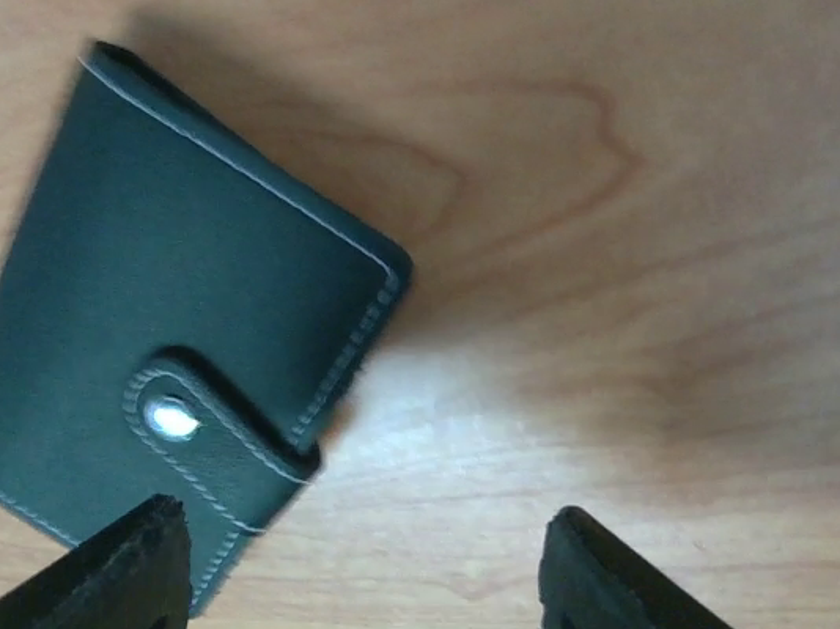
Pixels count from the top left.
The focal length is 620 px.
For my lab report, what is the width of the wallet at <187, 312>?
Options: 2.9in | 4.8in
2.9in
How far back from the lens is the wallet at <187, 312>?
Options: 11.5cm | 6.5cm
11.5cm
